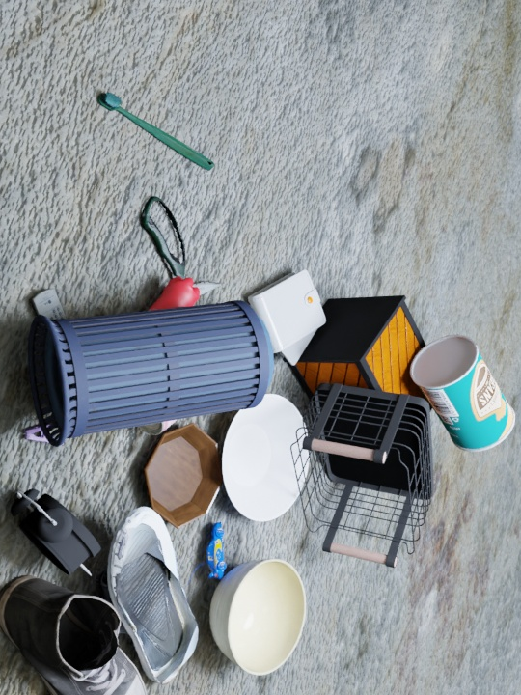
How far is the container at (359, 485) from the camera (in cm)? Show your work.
Opposite edges: (368, 389), (369, 561)
Actual size across the line of sight ≈ 24.1 cm
Size in pixels = √((369 − 368)² + (561 − 389)²) = 172 px
Focal length ≈ 890 px
Depth = focal length × actual size ÷ size in pixels = 890 × 24.1 ÷ 172 = 124.7 cm
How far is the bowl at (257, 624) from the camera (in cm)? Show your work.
Opposite edges: (259, 560), (259, 675)
Actual size across the line of sight ≈ 15.4 cm
Size in pixels = 675 − 560 = 115 px
Depth = focal length × actual size ÷ size in pixels = 890 × 15.4 ÷ 115 = 119.2 cm
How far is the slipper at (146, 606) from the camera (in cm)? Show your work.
Opposite edges: (126, 517), (175, 677)
Actual size across the line of sight ≈ 20.2 cm
Size in pixels = √((175 − 126)² + (677 − 517)²) = 167 px
Depth = focal length × actual size ÷ size in pixels = 890 × 20.2 ÷ 167 = 107.7 cm
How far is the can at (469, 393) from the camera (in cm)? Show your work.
Opposite edges: (429, 343), (498, 444)
Actual size across the line of sight ≈ 17.6 cm
Size in pixels = √((498 − 429)² + (444 − 343)²) = 122 px
Depth = focal length × actual size ÷ size in pixels = 890 × 17.6 ÷ 122 = 128.4 cm
